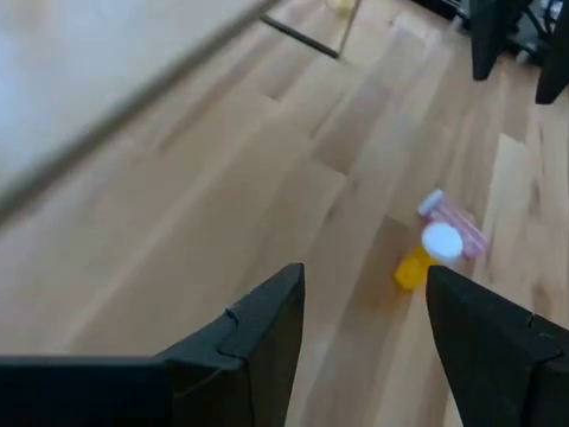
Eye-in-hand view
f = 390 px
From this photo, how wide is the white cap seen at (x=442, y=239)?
Just about 2.8 cm.
